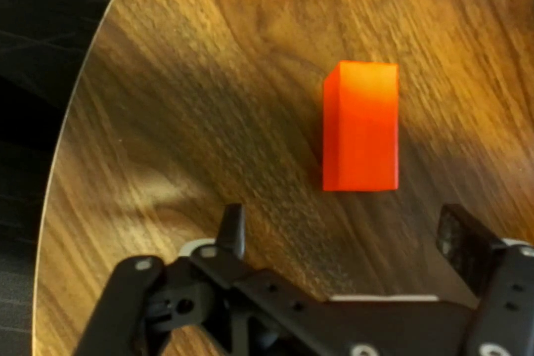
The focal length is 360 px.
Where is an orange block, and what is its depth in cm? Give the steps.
Position in the image: (367, 128)
Endpoints: (360, 191), (361, 62)
Apparent span = sqrt((361 - 360)**2 + (191 - 62)**2) = 129 px
Real span ~ 6.0 cm
Distance from the camera = focal length * real span / apparent span = 360 * 6.0 / 129 = 16.7 cm
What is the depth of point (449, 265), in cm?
20.3
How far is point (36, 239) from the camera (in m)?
1.12
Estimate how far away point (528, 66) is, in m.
0.22
